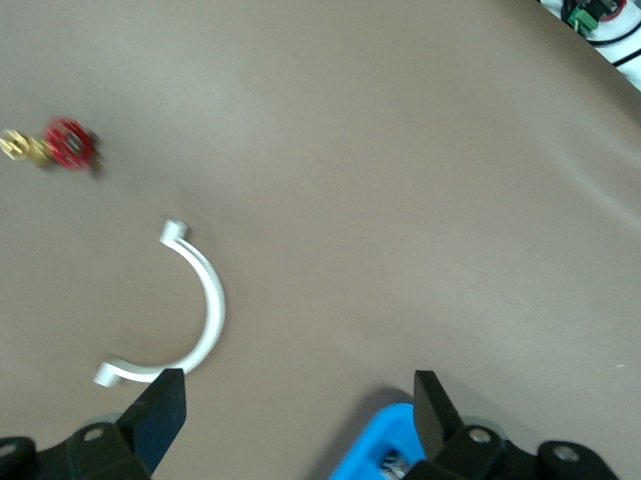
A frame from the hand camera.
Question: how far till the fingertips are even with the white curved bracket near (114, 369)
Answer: 248 mm

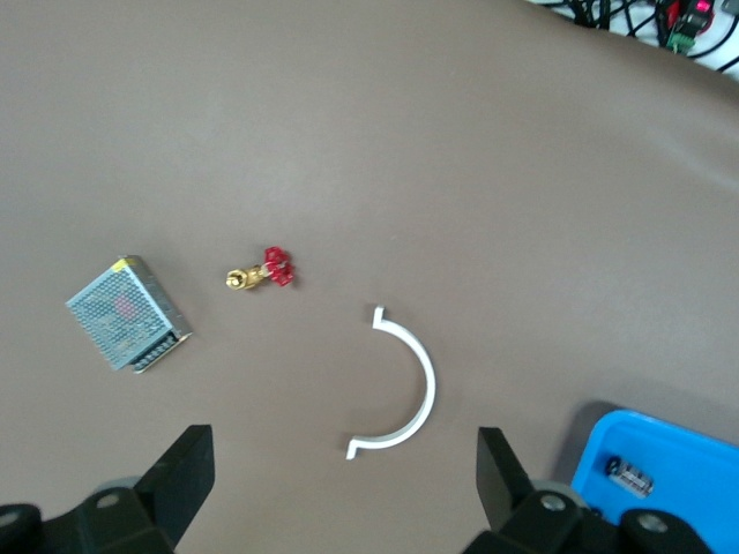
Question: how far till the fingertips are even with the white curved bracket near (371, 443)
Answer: 388 mm

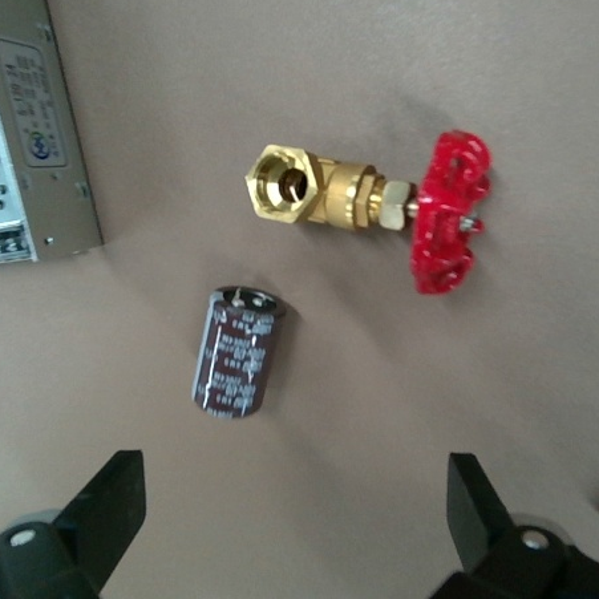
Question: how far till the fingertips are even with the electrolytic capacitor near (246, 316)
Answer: 32 mm

